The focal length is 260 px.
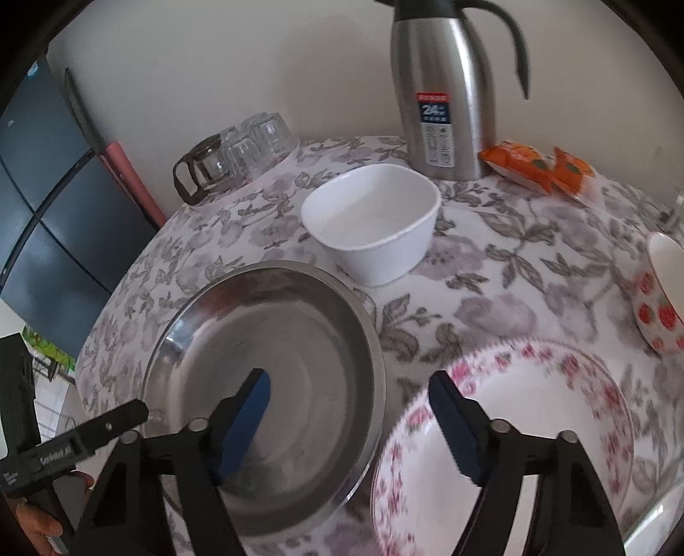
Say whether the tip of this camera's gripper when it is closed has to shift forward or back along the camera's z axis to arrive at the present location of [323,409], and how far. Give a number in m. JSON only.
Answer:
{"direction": "forward", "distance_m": 0.049}

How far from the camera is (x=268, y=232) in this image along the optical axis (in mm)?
319

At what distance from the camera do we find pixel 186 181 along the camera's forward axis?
0.426m

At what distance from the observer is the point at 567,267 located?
0.588 ft

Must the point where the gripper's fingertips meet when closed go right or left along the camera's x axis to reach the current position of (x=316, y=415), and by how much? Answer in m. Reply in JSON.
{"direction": "left", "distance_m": 0.023}

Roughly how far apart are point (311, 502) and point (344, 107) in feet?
1.893

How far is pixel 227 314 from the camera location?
0.821ft

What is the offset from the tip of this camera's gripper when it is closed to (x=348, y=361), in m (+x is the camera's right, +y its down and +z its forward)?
(0.000, 0.007, 0.061)

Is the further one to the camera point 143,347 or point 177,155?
point 177,155

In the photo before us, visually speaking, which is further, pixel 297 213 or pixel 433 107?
pixel 297 213

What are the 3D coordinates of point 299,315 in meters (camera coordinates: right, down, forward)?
(-0.041, 0.012, 0.229)

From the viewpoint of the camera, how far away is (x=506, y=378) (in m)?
0.146

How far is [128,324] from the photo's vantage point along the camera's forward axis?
31.4 cm

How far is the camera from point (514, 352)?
14.2 cm

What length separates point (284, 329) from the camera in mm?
226

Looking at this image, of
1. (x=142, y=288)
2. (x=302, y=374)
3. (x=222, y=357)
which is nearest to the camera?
(x=302, y=374)

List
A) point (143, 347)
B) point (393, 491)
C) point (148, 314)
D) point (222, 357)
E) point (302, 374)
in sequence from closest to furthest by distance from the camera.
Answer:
point (393, 491)
point (302, 374)
point (222, 357)
point (143, 347)
point (148, 314)

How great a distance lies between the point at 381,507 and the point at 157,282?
429mm

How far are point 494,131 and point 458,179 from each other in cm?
8.7

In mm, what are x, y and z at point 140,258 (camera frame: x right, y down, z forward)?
(-446, -93, 435)

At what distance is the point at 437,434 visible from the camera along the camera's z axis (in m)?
0.143

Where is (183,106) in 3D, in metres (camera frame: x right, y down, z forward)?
(-0.491, -0.585, 0.508)

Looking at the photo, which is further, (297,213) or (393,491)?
(297,213)

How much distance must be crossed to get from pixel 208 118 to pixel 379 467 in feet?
2.731

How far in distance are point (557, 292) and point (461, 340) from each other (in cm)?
10.3

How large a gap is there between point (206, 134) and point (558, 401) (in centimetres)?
91.4

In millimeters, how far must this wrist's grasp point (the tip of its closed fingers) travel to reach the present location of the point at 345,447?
68
